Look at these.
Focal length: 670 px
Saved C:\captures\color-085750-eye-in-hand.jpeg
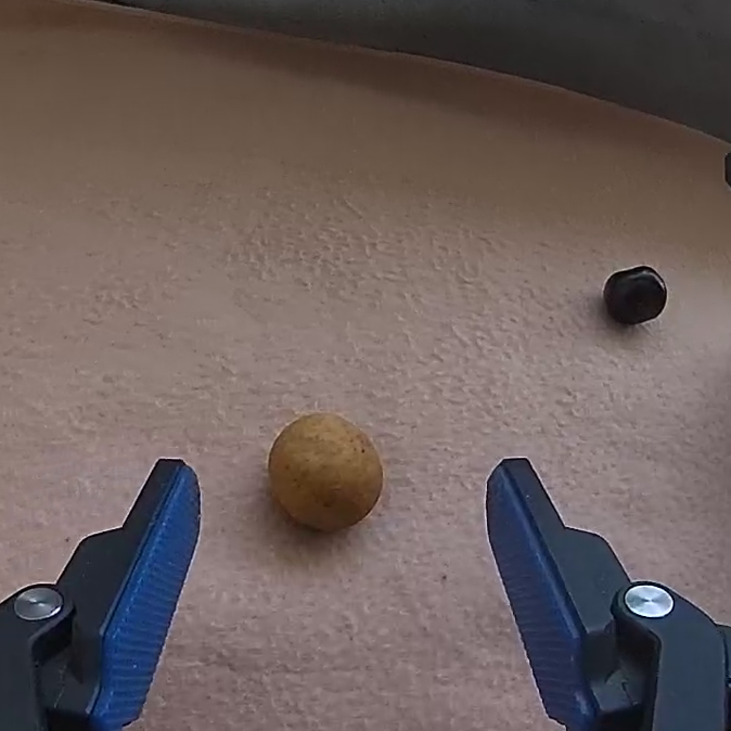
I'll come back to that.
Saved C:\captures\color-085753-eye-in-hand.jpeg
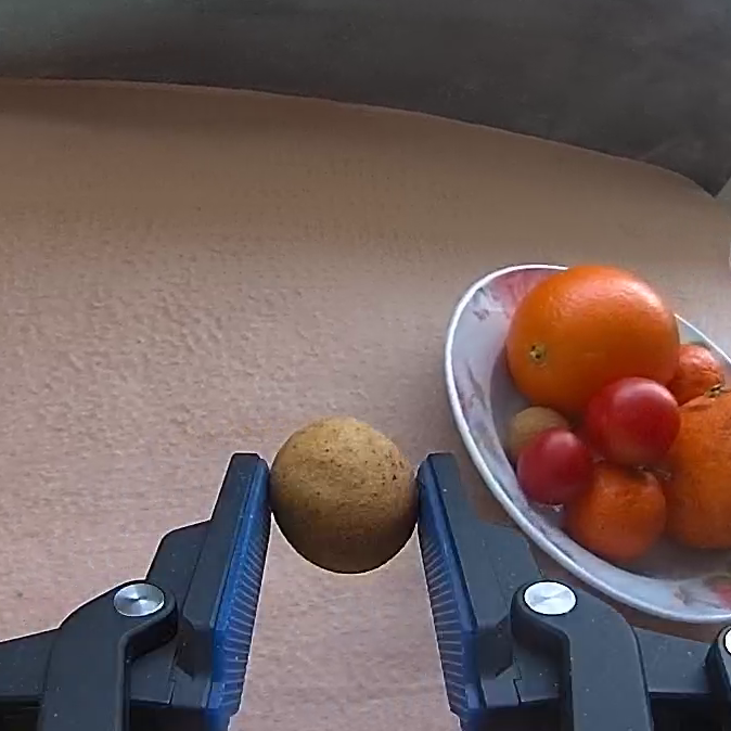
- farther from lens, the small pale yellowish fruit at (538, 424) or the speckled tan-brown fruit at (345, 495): The small pale yellowish fruit
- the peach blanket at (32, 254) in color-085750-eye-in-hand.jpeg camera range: 0.194m
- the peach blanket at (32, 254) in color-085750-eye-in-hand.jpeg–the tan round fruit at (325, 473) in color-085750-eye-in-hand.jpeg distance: 0.116m
